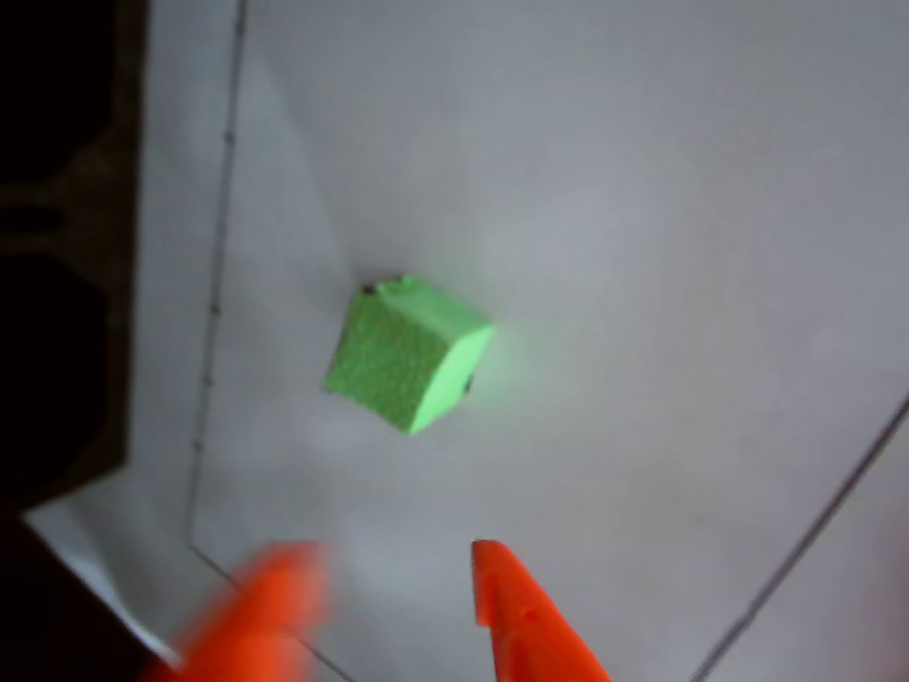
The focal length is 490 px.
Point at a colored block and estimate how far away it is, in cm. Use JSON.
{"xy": [412, 347], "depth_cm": 12.0}
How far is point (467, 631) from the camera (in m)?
0.176
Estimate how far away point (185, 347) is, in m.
0.196
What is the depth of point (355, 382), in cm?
12.8
